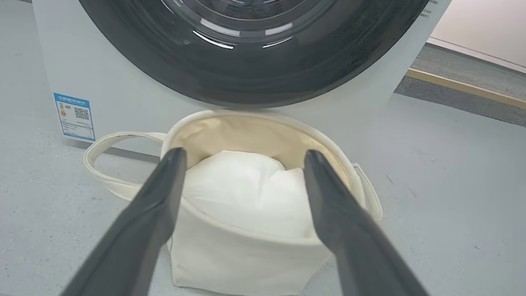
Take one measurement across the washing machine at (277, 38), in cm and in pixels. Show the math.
True span ~ 60.8 cm
Endpoints: (40, 38), (427, 38)
Span in pixels = 427 - 40 = 387 px
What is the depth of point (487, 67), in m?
1.366
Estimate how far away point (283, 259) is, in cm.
37.6
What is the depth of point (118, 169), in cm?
59.6
